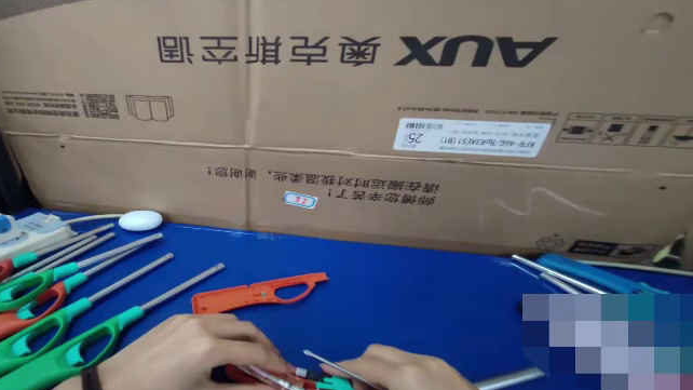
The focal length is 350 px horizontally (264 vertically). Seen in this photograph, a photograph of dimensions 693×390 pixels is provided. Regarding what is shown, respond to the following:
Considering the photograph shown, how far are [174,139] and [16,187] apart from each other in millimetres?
303

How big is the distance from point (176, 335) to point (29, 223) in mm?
340

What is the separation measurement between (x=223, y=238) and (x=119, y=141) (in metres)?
0.22

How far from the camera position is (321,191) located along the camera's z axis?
453 mm

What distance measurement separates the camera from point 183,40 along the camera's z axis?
32.0cm

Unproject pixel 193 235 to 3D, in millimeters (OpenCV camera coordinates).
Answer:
(-216, 77, 458)

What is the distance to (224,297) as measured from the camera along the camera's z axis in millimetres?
357

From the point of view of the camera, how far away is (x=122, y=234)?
436mm

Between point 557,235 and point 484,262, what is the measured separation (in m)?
0.10

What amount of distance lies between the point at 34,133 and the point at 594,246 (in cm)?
76.8

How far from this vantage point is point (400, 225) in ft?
1.62

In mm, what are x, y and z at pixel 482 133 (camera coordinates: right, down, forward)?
(136, -87, 404)

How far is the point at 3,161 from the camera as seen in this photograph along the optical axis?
0.40m

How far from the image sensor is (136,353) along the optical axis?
22.3 cm

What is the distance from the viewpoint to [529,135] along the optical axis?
1.344 feet

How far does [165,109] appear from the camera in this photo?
368 millimetres

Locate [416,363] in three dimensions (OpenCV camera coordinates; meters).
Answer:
(0.038, 0.138, 0.247)
